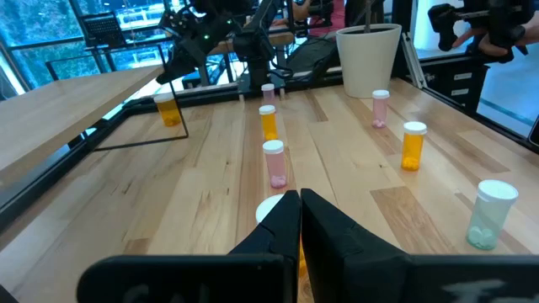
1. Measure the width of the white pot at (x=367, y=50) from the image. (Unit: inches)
4.4 inches
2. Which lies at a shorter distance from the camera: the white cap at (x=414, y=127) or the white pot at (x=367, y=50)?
The white cap
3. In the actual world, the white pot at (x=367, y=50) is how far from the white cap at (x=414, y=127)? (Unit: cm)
28.6 centimeters
